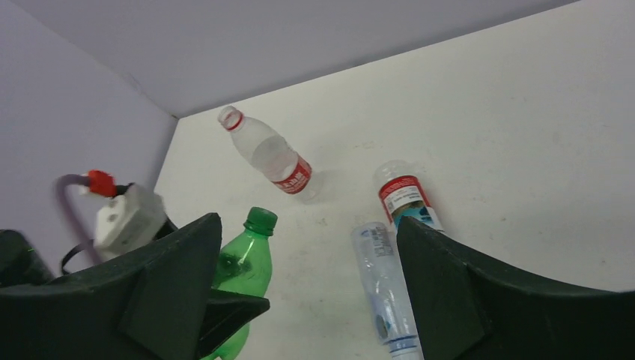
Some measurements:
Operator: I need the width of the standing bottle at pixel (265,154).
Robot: I'd put it at 6.2 cm.
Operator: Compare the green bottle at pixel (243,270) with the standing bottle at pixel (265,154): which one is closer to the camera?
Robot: Closer: the green bottle
